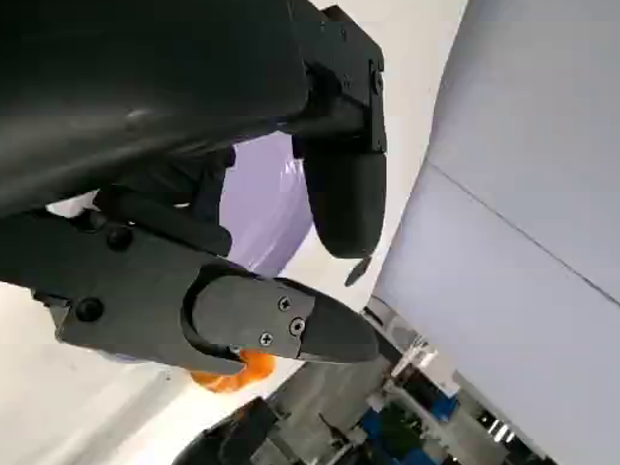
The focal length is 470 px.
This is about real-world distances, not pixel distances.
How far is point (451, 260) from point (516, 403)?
0.260 meters

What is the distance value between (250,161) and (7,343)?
17.4 cm

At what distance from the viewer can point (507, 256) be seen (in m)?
0.588

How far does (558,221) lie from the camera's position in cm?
51.0

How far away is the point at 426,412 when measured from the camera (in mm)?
3436

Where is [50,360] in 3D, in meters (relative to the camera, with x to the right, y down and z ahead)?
(-0.157, 0.078, 0.281)

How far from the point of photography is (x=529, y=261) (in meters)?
0.567

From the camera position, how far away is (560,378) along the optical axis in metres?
0.625

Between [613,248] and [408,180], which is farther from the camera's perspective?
[408,180]

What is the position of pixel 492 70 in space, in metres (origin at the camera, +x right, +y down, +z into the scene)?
(0.190, -0.169, 0.482)

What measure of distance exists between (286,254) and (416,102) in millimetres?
237

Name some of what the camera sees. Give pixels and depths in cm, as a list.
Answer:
- plate (270, 199): 36.5 cm

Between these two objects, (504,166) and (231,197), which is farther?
(504,166)

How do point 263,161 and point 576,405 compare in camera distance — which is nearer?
point 263,161

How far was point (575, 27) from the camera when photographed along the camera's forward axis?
407 mm

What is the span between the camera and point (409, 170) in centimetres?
63.3

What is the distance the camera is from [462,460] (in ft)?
11.203

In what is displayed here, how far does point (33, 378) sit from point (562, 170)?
497 mm
